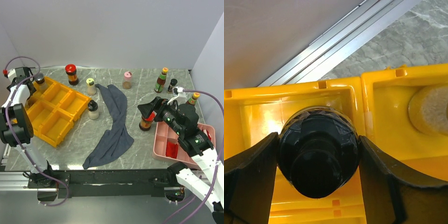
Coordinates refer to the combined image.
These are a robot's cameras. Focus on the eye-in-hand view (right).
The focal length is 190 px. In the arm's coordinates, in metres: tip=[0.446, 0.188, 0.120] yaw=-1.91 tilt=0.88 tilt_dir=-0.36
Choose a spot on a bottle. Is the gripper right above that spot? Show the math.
Bottle: pixel (319, 154)
Where the gripper would land: (320, 138)
Error right in the image ≈ 0.002 m
Error up in the image ≈ -0.002 m
Image right, in the arm's axes = (cos(yaw), sin(yaw)) = (cos(-1.91), sin(-1.91)) = (-0.333, -0.943)
Image up, in the arm's axes = (-sin(yaw), cos(yaw)) = (0.943, -0.333)
Move = error right × image right + error up × image up = 0.002 × (-0.333, -0.943) + (-0.002) × (0.943, -0.333) = (-0.003, -0.001) m
Target = tip + move = (0.446, 0.188) + (-0.003, -0.001) = (0.443, 0.187) m
Length of the move = √((-0.003)² + (-0.001)²) = 0.003 m
Lined up (within 0.02 m)? 0.003 < 0.02, so yes
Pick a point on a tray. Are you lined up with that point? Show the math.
Tray: pixel (247, 120)
Where the gripper would land: (320, 138)
Error right in the image ≈ -0.100 m
Error up in the image ≈ 0.011 m
Image right, in the arm's axes = (cos(yaw), sin(yaw)) = (cos(-1.91), sin(-1.91)) = (-0.333, -0.943)
Image up, in the arm's axes = (-sin(yaw), cos(yaw)) = (0.943, -0.333)
Move = error right × image right + error up × image up = -0.100 × (-0.333, -0.943) + 0.011 × (0.943, -0.333) = (0.044, 0.091) m
Target = tip + move = (0.446, 0.188) + (0.044, 0.091) = (0.490, 0.279) m
Length of the move = √(0.044² + 0.091²) = 0.101 m
Lined up (within 0.02 m)? 0.101 ≥ 0.02, so no
